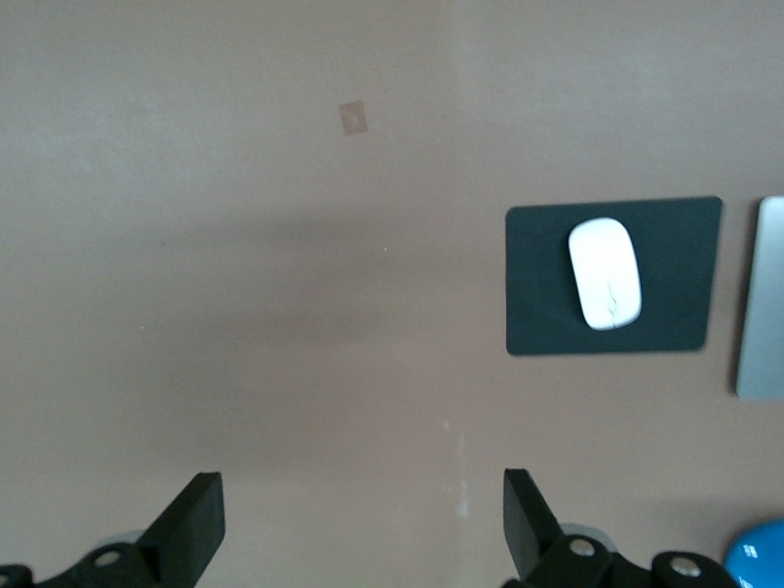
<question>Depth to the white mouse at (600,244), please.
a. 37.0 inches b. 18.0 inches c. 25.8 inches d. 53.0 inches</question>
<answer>b</answer>
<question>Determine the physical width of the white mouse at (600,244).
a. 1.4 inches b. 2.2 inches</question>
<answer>b</answer>
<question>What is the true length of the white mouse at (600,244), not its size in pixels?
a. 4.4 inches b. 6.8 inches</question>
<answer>a</answer>
